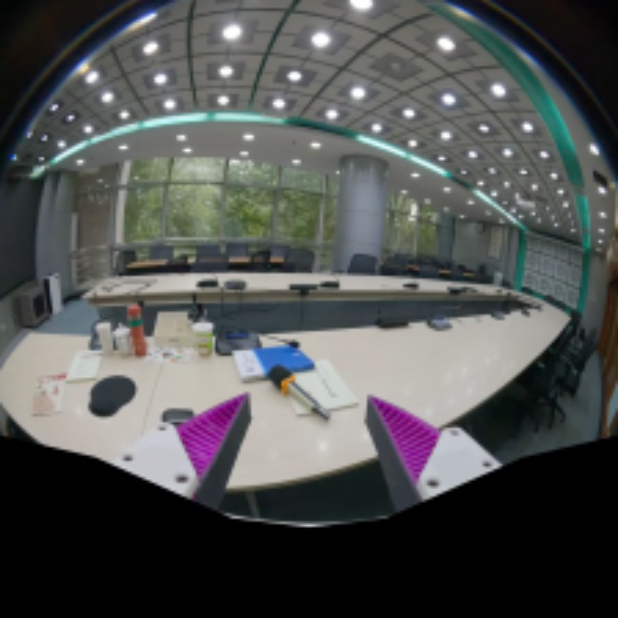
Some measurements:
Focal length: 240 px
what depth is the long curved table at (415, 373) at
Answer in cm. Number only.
94.6
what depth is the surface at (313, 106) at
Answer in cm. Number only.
232.0
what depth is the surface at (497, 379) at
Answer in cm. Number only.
86.8
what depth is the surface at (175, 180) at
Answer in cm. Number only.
428.9
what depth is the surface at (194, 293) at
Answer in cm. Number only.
194.3
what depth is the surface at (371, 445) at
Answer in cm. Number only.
56.8
